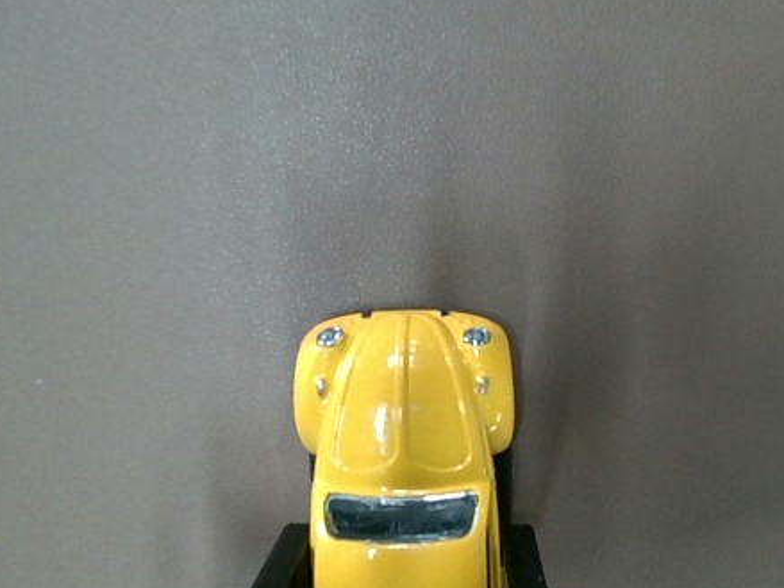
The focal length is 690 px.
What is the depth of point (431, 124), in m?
0.158
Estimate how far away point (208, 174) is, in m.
0.159
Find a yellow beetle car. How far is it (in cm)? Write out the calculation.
Pixel: (402, 392)
Edges: (311, 515), (497, 515)
Size in the image = 497 − 311 = 186 px
Actual size ≈ 3.7 cm
Depth = focal length × actual size / size in the image = 690 × 3.7 / 186 = 13.7 cm
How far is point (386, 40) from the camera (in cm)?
15.6
